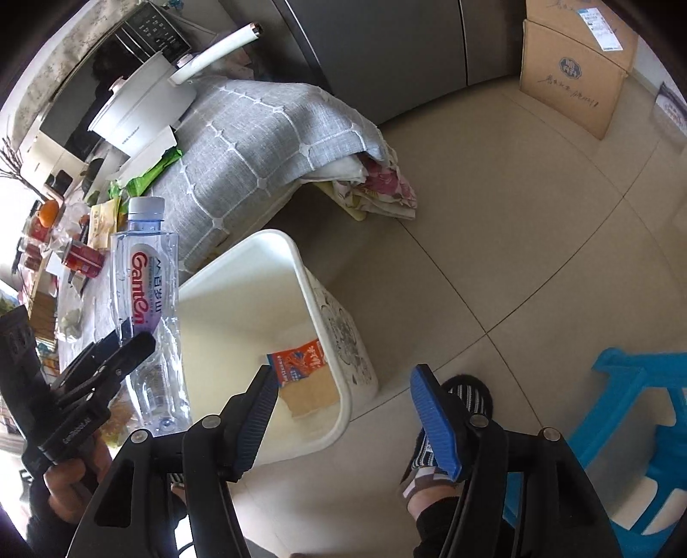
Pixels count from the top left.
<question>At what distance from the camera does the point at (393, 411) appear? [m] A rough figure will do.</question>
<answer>0.43</answer>
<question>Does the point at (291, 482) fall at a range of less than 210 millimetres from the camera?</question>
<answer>No.</answer>
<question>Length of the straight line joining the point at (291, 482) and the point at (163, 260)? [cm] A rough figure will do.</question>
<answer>49</answer>
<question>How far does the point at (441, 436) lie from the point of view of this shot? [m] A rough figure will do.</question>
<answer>0.07</answer>
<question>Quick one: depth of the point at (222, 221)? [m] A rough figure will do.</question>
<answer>0.28</answer>
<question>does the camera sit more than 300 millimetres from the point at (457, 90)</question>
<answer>Yes.</answer>
